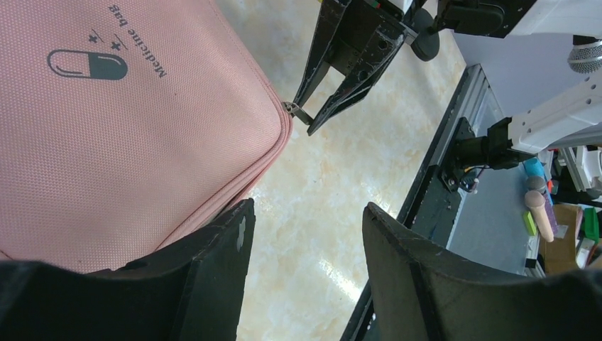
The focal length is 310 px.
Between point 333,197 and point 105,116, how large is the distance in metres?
0.310

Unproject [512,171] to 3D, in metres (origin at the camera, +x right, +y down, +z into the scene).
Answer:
(0.611, 0.003, 0.898)

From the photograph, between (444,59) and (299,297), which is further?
(444,59)

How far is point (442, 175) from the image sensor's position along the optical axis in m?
0.634

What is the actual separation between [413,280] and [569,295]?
0.141 ft

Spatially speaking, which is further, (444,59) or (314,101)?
(444,59)

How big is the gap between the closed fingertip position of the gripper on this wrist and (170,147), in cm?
12.7

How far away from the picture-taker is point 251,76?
0.272 meters

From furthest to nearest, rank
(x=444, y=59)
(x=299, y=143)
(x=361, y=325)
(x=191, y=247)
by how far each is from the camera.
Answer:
1. (x=444, y=59)
2. (x=361, y=325)
3. (x=299, y=143)
4. (x=191, y=247)

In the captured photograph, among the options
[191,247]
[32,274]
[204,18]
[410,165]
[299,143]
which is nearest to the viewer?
[32,274]

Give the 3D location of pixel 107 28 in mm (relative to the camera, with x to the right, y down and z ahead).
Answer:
(-133, -95, 202)

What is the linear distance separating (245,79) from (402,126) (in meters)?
0.389

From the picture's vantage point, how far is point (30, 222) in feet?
0.630

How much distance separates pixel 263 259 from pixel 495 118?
808 mm

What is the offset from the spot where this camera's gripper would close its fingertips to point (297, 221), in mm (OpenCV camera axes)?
(-12, 47, 254)

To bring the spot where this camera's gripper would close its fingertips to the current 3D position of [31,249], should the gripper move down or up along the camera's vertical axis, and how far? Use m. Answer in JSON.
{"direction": "down", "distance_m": 0.031}

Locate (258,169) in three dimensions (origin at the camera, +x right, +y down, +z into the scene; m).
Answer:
(-0.041, -0.001, 0.266)

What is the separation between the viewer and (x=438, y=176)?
24.73 inches

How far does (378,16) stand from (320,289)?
336 mm

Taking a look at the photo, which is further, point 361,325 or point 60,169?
point 361,325

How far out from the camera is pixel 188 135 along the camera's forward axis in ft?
0.754

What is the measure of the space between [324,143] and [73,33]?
313 mm

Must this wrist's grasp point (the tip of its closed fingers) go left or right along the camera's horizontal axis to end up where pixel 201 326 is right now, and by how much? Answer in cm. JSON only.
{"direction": "left", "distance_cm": 2.7}

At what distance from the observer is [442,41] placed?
0.715 meters

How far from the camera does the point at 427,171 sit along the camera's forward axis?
0.618m

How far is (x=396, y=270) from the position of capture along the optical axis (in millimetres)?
89

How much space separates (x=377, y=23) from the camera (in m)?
0.251
